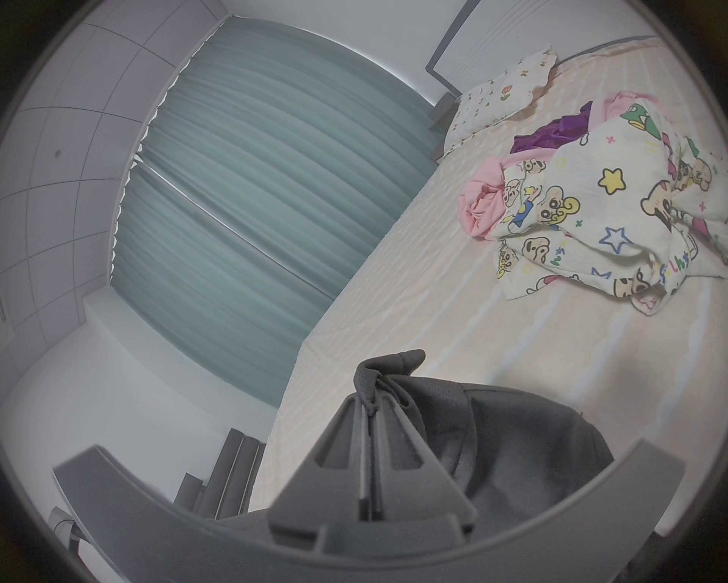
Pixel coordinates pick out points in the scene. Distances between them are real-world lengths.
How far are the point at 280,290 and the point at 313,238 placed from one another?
521 mm

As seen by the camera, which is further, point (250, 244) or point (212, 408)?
point (212, 408)

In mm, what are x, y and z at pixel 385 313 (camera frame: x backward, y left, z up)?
(-511, -56, -56)

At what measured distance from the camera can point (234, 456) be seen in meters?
1.299

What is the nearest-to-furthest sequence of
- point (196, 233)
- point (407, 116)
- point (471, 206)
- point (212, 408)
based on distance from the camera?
point (471, 206) < point (407, 116) < point (196, 233) < point (212, 408)

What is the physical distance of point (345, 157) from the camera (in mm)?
1243

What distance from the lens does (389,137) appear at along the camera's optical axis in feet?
3.981

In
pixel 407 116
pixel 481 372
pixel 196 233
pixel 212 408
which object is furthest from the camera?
pixel 212 408

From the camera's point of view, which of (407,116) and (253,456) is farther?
(253,456)

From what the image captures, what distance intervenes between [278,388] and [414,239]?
215.3 centimetres

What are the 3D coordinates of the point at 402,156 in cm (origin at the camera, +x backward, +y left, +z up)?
(-127.3, -28.4, 100.5)

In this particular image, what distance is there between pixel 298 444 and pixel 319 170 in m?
1.537

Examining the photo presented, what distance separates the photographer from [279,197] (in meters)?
1.307

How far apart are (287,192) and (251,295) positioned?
0.909m

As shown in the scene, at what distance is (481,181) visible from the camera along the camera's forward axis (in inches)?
10.82

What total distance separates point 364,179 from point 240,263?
1192 millimetres

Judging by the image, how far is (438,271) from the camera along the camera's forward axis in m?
0.400

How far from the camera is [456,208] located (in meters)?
0.491

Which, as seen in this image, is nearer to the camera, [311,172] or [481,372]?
[481,372]

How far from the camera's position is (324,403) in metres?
0.494

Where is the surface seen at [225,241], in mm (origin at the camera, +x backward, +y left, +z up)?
(-1381, 1139, 411)

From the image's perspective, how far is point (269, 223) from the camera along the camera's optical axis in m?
1.364

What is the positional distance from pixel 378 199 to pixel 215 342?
2.069 m
